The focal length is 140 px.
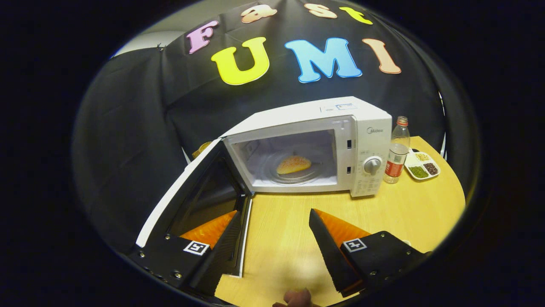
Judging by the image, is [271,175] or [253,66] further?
[253,66]

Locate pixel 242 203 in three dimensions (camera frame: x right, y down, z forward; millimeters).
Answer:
(-86, 146, 349)

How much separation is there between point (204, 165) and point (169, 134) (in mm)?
755

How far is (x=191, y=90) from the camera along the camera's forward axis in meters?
0.64

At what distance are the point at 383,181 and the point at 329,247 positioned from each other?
37.8 cm

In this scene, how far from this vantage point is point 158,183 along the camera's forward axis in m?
0.76

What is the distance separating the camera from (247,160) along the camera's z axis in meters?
0.42

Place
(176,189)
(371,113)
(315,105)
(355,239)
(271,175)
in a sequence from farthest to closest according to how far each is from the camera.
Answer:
(271,175), (315,105), (371,113), (176,189), (355,239)

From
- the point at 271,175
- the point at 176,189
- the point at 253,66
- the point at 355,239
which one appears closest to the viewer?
the point at 355,239

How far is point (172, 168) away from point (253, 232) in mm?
827

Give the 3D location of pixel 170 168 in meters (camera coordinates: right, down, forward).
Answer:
(-0.734, 0.091, 0.768)

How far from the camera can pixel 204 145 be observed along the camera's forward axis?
53.1cm

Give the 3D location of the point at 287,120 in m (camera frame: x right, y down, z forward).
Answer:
(0.030, -0.093, 0.292)

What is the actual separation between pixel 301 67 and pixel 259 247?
31.13 inches

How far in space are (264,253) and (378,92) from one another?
0.84 m

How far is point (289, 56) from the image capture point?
48.6cm

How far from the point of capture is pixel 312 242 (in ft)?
0.78

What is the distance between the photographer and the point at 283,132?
0.29m

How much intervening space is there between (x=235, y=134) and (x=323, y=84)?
510 millimetres

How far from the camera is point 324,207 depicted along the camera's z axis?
321mm

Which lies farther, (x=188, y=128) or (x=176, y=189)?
(x=188, y=128)

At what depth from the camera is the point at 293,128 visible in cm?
27.7

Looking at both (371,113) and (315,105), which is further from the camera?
(315,105)
